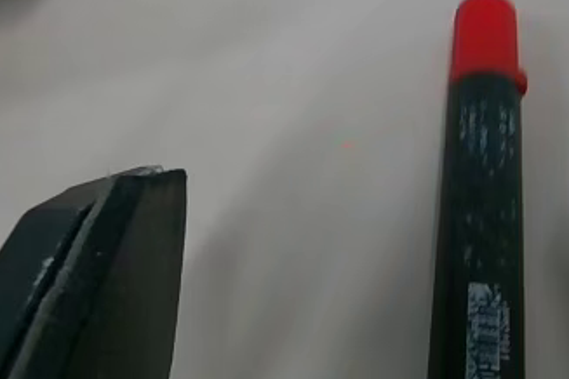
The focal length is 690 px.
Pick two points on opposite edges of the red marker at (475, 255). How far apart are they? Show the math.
Actual size ≈ 1.5 cm
Endpoints: (436, 255), (522, 255)
Size in pixels = 522 − 436 = 86 px
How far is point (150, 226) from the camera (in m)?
0.083
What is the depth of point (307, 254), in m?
0.140
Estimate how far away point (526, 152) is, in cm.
15.4
